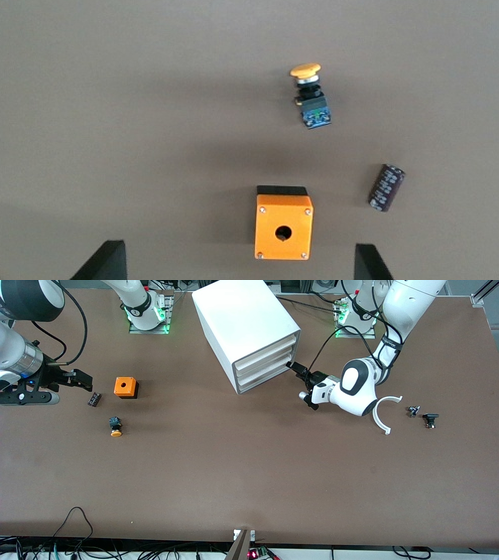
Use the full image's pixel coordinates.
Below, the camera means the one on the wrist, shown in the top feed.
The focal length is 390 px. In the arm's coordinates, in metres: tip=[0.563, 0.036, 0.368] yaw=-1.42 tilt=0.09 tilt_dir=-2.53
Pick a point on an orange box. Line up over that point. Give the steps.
Orange box: pixel (284, 224)
Where the gripper would land: (247, 103)
Offset right in the picture ≈ 0.044 m
Offset up in the picture ≈ -0.149 m
Picture right, in the arm's axes = (cos(yaw), sin(yaw)) = (cos(-1.42), sin(-1.42)) = (0.150, -0.989)
Picture up, in the arm's axes = (-sin(yaw), cos(yaw)) = (0.989, 0.150)
Move = offset right × picture right + offset up × picture up = 0.044 × (0.150, -0.989) + (-0.149) × (0.989, 0.150) = (-0.141, -0.066) m
Goal = tip + move = (0.563, 0.036) + (-0.141, -0.066) = (0.422, -0.030) m
Length of the move = √((-0.141)² + (-0.066)²) = 0.156 m
Lined up to begin with (within 0.02 m)? 0.156 ≥ 0.02, so no
